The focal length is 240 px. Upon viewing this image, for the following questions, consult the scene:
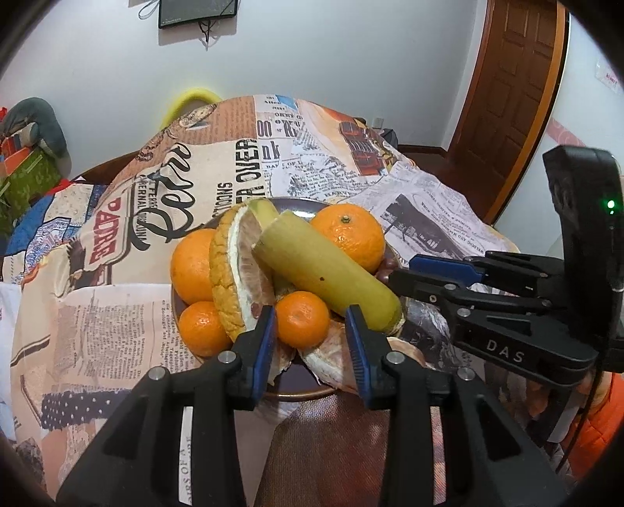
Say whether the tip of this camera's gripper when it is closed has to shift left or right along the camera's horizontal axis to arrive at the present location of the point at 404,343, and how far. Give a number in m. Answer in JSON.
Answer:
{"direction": "right", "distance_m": 0.063}

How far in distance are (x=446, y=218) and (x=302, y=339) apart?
0.947 ft

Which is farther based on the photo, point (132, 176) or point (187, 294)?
point (132, 176)

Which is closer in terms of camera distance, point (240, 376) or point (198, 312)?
point (240, 376)

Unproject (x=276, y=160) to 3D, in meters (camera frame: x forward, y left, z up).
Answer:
(0.405, 0.065, 0.164)

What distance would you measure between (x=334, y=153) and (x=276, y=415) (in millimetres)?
413

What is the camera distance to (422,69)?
1.295 meters

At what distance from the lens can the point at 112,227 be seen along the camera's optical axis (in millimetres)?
218

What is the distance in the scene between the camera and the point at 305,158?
407 mm

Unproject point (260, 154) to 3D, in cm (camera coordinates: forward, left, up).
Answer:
(40.5, 9.5, 17.8)

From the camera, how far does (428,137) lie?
1868 mm

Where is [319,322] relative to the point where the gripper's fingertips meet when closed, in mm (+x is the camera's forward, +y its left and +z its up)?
(2, -4, -5)

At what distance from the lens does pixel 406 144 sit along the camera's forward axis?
6.108ft

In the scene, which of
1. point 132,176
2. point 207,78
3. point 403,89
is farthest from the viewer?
point 403,89

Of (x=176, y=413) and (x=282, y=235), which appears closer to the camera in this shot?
(x=176, y=413)

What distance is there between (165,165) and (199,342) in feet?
1.073

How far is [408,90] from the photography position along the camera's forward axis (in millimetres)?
1427

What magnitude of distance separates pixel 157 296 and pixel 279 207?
0.487 feet

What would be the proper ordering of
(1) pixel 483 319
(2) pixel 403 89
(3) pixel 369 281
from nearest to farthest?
(1) pixel 483 319 < (3) pixel 369 281 < (2) pixel 403 89

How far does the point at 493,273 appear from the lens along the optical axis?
137mm

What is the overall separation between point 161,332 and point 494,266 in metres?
0.254

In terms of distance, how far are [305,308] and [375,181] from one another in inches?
11.56

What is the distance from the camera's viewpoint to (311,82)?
1.202m

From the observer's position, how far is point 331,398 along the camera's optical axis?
14.1 centimetres

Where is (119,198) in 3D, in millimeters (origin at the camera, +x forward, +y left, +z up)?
(251, 273, 75)

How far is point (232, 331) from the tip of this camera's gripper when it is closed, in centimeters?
4.6

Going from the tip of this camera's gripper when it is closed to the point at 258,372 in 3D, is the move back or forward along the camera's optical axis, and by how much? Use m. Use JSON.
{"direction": "back", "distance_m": 0.055}
